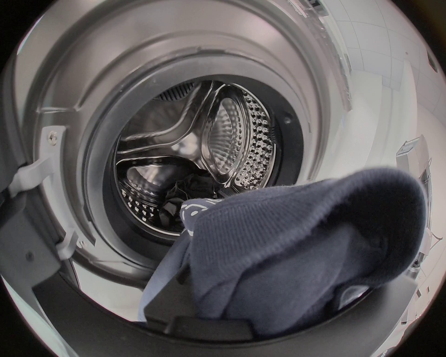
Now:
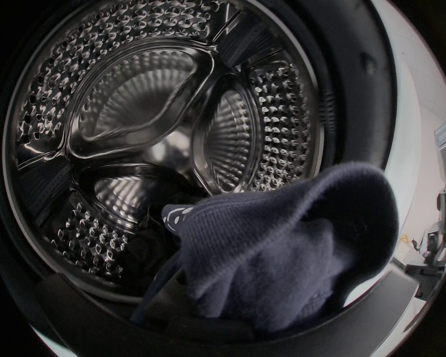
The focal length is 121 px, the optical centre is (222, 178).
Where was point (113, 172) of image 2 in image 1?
[143, 162]
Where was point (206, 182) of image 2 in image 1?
[209, 166]
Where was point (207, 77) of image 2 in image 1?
[208, 92]
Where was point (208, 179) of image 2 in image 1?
[210, 164]
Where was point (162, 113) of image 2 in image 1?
[179, 122]
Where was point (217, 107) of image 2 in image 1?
[217, 112]
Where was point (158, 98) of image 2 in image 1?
[175, 110]
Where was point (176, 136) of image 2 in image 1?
[189, 136]
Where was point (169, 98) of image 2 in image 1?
[185, 110]
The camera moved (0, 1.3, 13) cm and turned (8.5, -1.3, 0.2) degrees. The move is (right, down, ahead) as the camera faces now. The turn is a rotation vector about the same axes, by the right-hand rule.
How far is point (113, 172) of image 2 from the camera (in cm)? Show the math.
In image 1: (143, 162)
Lens distortion: too large to triangulate
Depth by eye ≈ 20.1 cm
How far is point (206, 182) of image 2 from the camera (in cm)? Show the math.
In image 1: (209, 166)
Lens distortion: small
With the camera's turn undone = (209, 166) rotated by (-8.5, 1.3, -0.2) degrees = (212, 184)
Shift in x = 212 - 206 = 6 px, too small to triangulate
Depth by eye ≈ 29.9 cm
